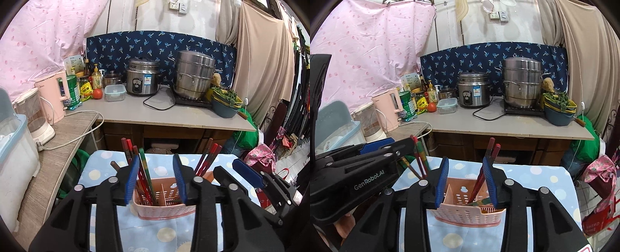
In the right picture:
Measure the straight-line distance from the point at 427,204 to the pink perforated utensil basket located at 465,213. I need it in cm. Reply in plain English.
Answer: Taking depth into account, the point at 427,204 and the pink perforated utensil basket located at 465,213 are 17.6 cm apart.
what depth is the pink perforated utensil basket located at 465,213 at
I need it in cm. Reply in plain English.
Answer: The distance from the camera to the pink perforated utensil basket located at 465,213 is 19.6 cm.
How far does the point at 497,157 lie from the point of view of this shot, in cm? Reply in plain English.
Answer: The depth of the point at 497,157 is 108.0 cm.
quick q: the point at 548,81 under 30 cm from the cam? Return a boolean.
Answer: false
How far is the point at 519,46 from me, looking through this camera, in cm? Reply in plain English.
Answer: Seen from the camera, the point at 519,46 lies at a depth of 76.3 cm.
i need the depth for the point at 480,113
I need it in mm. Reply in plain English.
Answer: The distance from the camera to the point at 480,113 is 800 mm.
